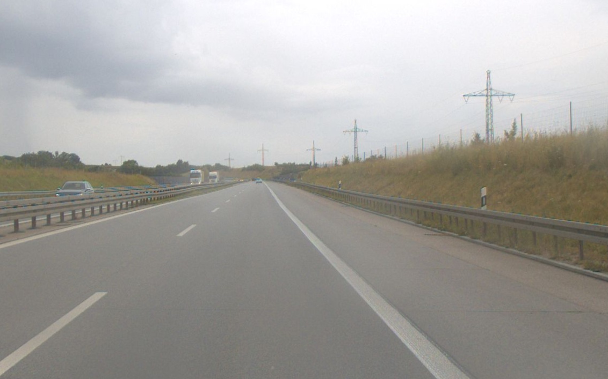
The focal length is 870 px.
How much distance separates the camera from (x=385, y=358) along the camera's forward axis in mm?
7486

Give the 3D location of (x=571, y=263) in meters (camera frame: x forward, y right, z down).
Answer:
(15.87, 4.83, 1.27)

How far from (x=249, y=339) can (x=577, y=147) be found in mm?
19408

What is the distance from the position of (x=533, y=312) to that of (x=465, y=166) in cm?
2874

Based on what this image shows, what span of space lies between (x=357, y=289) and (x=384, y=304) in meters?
1.42

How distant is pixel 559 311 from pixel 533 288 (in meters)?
2.28

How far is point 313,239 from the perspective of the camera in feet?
74.5

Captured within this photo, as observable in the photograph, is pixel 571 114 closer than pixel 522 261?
No

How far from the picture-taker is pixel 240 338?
8.39m

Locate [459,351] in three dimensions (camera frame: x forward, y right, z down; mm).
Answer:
(7857, 1392, 1386)

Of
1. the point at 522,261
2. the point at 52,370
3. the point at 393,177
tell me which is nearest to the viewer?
the point at 52,370

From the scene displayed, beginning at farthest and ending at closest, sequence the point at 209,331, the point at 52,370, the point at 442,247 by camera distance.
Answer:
1. the point at 442,247
2. the point at 209,331
3. the point at 52,370

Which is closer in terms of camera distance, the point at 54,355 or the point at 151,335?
the point at 54,355

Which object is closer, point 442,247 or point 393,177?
point 442,247

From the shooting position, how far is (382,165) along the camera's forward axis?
67254mm

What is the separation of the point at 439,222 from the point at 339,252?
33.6 ft

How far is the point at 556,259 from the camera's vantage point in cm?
1661

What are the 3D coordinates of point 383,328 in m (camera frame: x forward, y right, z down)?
(9.15, 0.83, 1.39)

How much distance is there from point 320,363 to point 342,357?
30 centimetres

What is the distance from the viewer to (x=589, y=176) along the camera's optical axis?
23.2m

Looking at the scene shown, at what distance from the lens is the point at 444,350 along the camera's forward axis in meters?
7.97

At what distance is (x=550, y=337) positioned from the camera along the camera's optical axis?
8.65 m

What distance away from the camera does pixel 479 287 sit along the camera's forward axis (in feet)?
41.6
